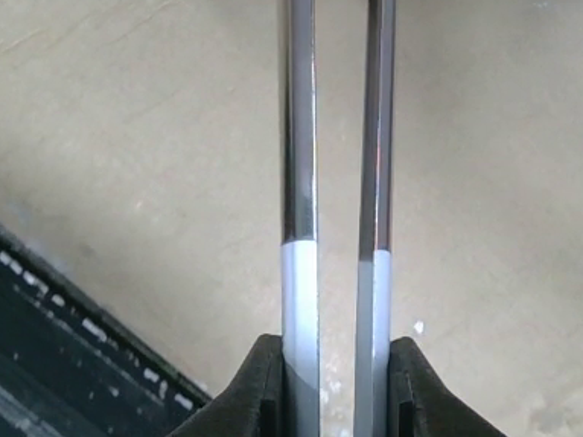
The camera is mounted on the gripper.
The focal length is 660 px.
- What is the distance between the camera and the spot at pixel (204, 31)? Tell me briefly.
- Maybe 0.30 m.
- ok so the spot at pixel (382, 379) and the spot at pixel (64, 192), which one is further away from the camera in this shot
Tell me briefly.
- Probably the spot at pixel (64, 192).
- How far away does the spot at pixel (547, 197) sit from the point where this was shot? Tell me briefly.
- Approximately 0.29 m.
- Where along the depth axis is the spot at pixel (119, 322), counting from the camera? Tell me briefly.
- It's 0.33 m away.
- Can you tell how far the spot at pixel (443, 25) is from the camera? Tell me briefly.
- Approximately 0.29 m.
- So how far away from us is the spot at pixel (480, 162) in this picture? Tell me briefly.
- Depth: 0.29 m.
